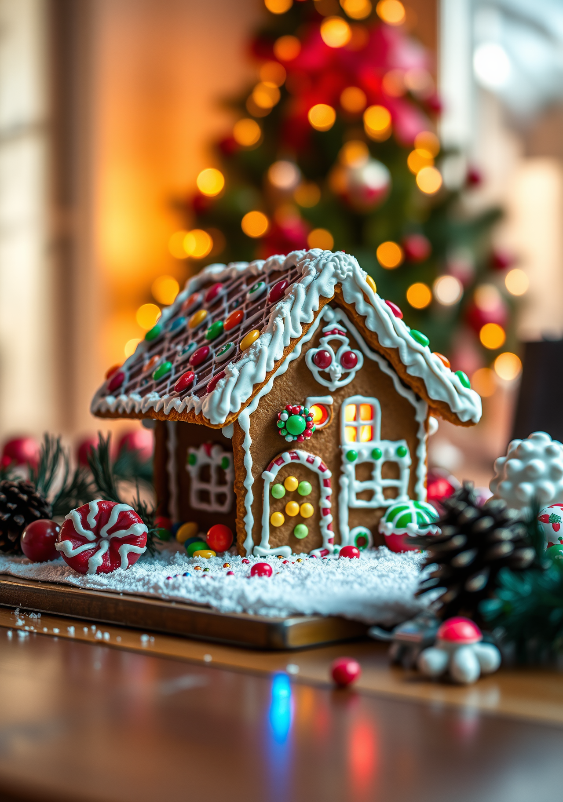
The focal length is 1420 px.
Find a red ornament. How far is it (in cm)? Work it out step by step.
Pixel: (102, 537)
Endpoints: (57, 544), (146, 530)
Span in pixels = sqrt((146 - 57)**2 + (544 - 530)**2) = 90 px
Real span ~ 4.7 cm
Distance = focal length * real span / span in pixels = 1420 * 4.7 / 90 = 74.2 cm
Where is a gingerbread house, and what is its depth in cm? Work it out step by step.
Pixel: (287, 403)
Endpoints: (101, 387), (476, 419)
Span in pixels = sqrt((476 - 101)**2 + (419 - 387)**2) = 376 px
Real span ~ 20.9 cm
Distance = focal length * real span / span in pixels = 1420 * 20.9 / 376 = 78.9 cm
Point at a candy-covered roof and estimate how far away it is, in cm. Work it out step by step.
Pixel: (258, 341)
Endpoints: (98, 390), (418, 332)
Span in pixels = sqrt((418 - 98)**2 + (390 - 332)**2) = 325 px
Real span ~ 18.1 cm
Distance = focal length * real span / span in pixels = 1420 * 18.1 / 325 = 79.1 cm
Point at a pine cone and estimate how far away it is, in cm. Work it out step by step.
Pixel: (473, 551)
Endpoints: (440, 617), (500, 500)
Span in pixels = sqrt((500 - 440)**2 + (617 - 500)**2) = 131 px
Real span ~ 6.0 cm
Distance = focal length * real span / span in pixels = 1420 * 6.0 / 131 = 65.0 cm
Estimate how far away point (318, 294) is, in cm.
76.8
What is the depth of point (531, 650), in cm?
63.2
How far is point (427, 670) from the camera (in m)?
0.612
